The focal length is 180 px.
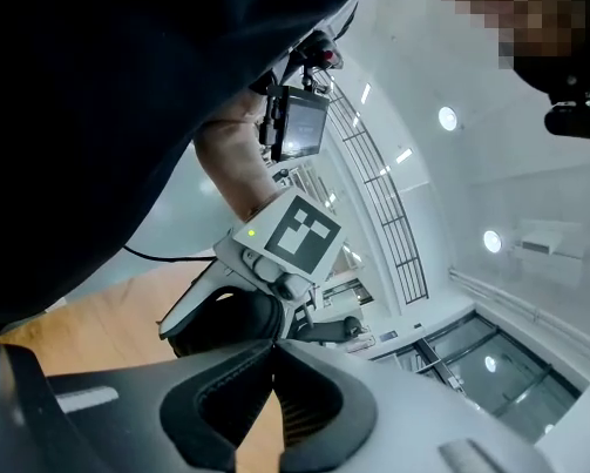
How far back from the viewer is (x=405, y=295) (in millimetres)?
4636

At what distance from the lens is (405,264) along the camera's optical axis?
4638mm

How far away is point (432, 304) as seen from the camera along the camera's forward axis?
419.5cm

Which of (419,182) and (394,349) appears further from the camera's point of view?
(419,182)

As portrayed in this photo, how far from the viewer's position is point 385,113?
4839 millimetres

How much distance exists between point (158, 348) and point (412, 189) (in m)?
5.973

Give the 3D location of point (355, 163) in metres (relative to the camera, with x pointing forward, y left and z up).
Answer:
(4.713, -1.698, 2.017)

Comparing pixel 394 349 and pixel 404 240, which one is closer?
pixel 394 349

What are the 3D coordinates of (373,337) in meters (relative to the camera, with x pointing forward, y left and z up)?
(4.124, -2.149, -2.626)

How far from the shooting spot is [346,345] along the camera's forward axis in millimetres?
4134

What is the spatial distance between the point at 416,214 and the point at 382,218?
1.089m

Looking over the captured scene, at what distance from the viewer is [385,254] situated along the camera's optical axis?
4.576 meters

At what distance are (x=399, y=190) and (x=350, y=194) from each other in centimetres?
161.6

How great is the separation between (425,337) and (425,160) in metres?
4.857

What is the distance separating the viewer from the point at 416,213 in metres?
4.666

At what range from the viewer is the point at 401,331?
12.787 ft

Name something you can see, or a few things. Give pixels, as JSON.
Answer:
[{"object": "case", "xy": [224, 318]}]
